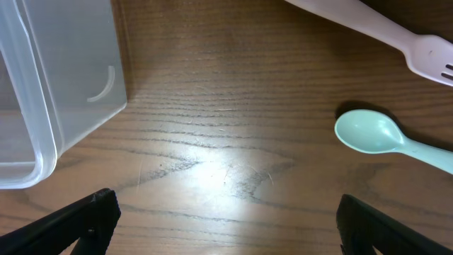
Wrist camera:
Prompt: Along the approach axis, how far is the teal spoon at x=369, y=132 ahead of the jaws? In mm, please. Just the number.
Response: 88

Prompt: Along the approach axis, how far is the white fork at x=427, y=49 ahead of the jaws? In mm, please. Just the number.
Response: 91

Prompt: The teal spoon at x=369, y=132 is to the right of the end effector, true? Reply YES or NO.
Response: YES.

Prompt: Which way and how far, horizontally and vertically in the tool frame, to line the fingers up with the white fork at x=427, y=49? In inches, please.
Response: right 5 and up 2

